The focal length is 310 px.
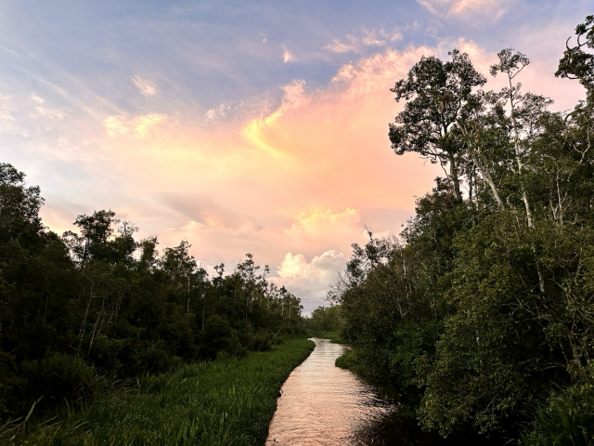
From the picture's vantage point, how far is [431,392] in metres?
10.9

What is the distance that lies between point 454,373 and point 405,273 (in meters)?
10.5

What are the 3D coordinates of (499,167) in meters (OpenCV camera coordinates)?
(11.25, -3.06, 17.22)

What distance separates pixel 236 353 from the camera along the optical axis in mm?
30922

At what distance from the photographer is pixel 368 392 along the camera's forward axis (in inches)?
854

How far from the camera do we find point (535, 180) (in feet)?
47.3

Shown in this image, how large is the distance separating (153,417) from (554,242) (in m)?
14.5

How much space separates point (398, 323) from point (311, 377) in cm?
1170

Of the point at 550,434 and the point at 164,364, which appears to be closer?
the point at 550,434

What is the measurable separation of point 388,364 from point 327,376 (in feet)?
35.0

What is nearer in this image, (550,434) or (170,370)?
(550,434)

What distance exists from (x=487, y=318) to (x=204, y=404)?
39.2 feet

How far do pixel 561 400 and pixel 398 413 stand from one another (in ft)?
34.8

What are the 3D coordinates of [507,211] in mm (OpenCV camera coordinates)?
(8214, -453, 12133)

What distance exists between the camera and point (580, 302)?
851 cm

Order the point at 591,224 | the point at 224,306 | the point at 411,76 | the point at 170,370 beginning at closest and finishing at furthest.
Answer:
the point at 591,224 < the point at 170,370 < the point at 411,76 < the point at 224,306

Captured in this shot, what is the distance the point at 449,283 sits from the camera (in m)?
16.0

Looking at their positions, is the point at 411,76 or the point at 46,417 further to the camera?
the point at 411,76

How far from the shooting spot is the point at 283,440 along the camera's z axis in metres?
13.0

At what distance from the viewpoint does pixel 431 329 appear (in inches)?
629

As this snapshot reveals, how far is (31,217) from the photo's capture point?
29.6 m

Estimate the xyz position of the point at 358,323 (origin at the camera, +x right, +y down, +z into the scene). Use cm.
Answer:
(469, 766, 2361)

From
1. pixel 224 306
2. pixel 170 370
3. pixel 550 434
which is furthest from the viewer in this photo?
pixel 224 306
